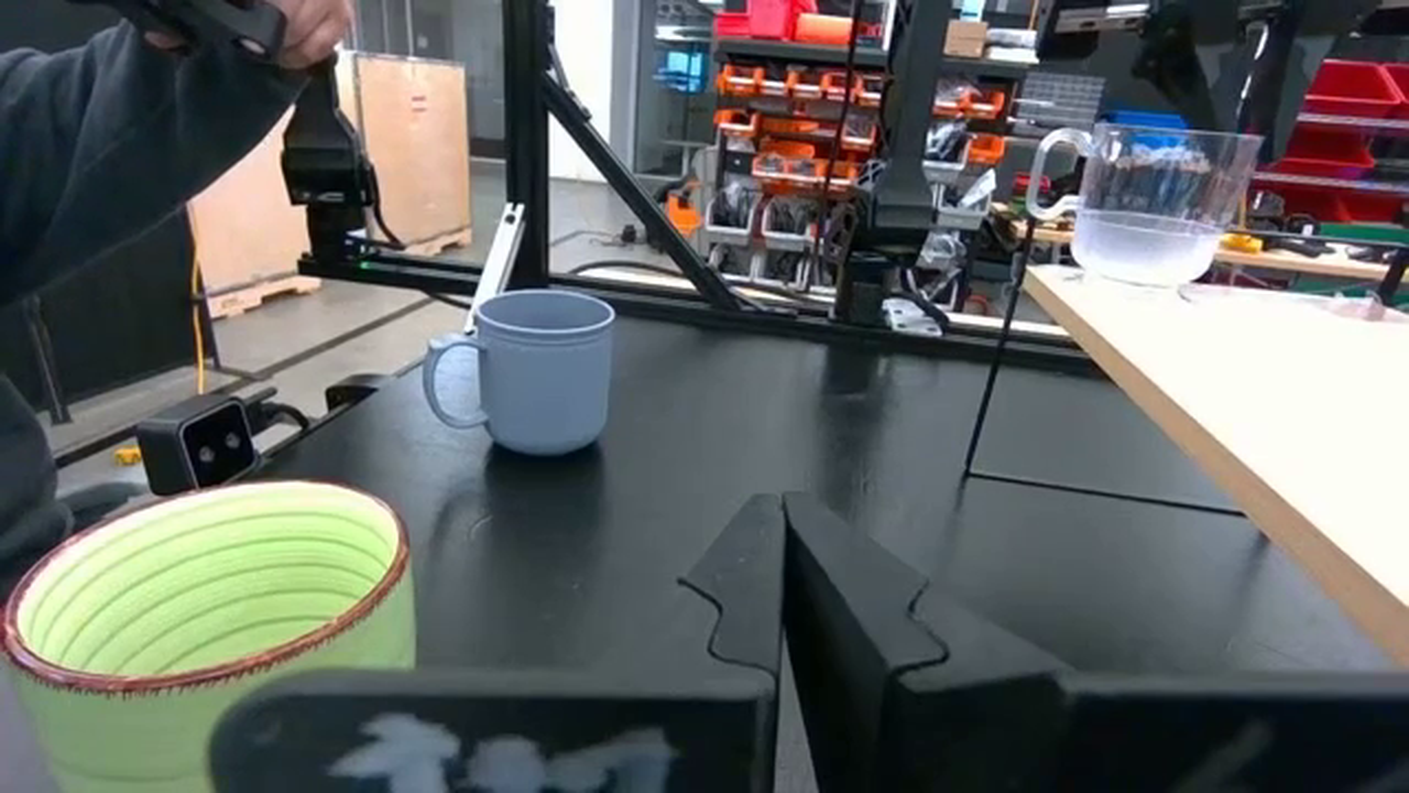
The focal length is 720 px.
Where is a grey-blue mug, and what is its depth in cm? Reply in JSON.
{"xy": [540, 340], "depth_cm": 42.2}
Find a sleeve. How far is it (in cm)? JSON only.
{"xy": [128, 120], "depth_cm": 41.2}
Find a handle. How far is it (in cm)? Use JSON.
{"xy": [432, 397], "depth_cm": 44.8}
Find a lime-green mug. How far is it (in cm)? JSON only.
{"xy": [236, 587], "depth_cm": 21.7}
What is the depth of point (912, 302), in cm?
76.4
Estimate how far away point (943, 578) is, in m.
0.375
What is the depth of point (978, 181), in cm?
212.7
